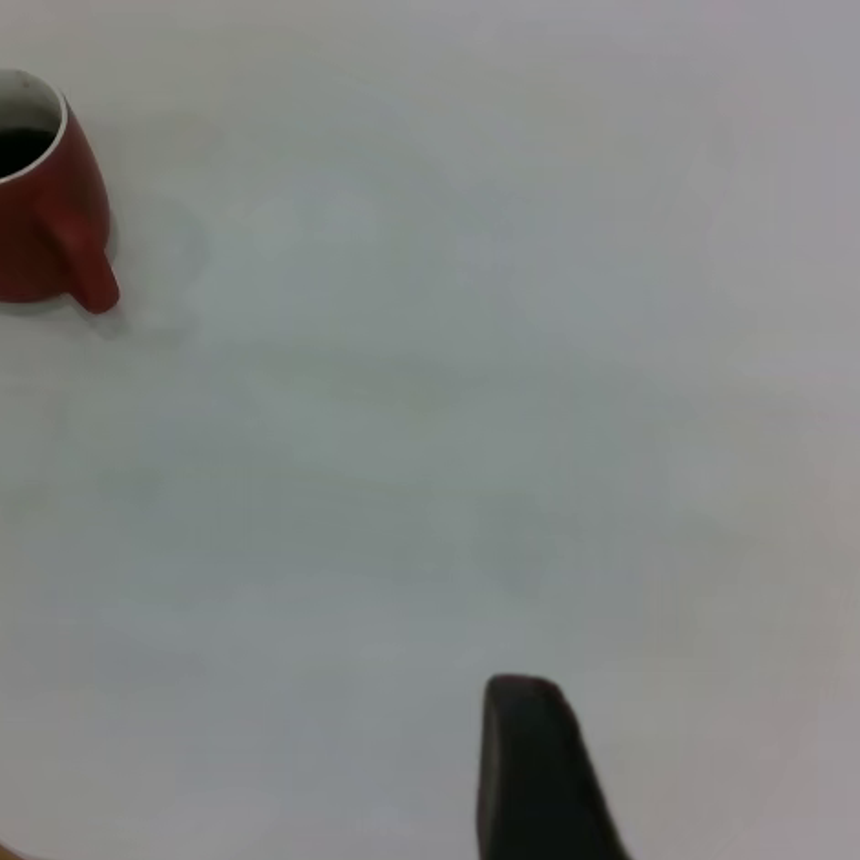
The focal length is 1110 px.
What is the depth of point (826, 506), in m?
0.525
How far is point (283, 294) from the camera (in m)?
0.593
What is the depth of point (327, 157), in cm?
63.9
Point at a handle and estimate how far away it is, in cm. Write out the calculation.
Pixel: (79, 241)
Edges: (63, 207), (106, 311)
Size in the image = sqrt((106 - 63)^2 + (311 - 207)^2) = 113 px
Actual size: about 5.5 cm
Depth = focal length * actual size / size in the image = 1110 * 5.5 / 113 = 54.0 cm
